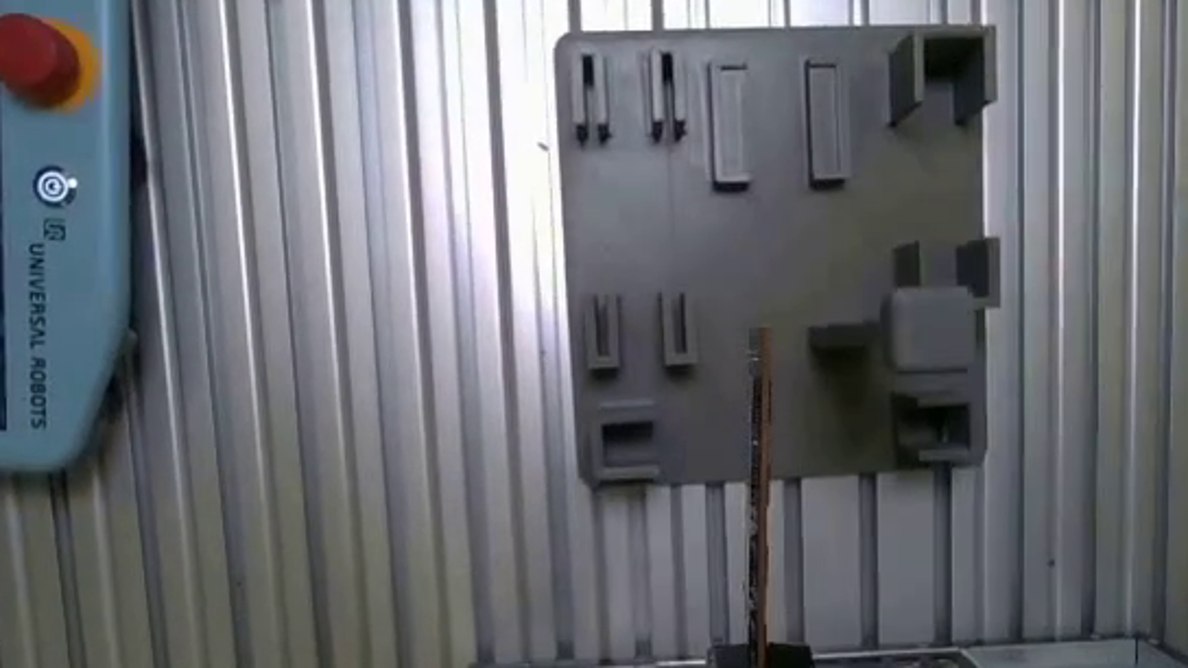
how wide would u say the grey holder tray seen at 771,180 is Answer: 19.9 centimeters.
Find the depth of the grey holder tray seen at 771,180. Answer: 41.5 centimeters.
